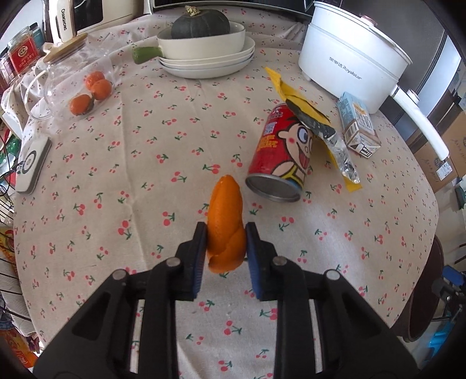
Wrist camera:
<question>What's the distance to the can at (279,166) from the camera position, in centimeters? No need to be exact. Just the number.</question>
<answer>13</answer>
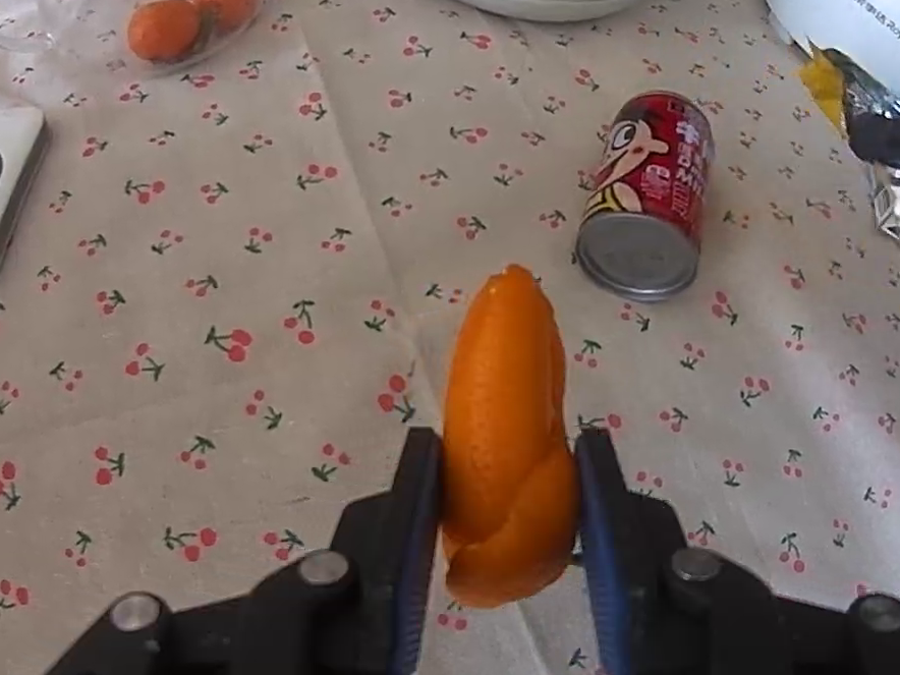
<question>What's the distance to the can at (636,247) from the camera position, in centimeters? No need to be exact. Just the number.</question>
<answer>24</answer>
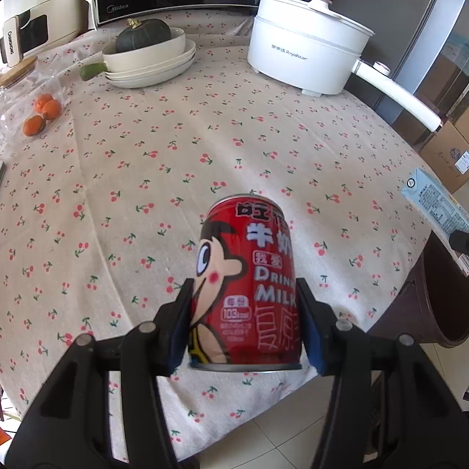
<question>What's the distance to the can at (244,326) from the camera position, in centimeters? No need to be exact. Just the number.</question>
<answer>8</answer>
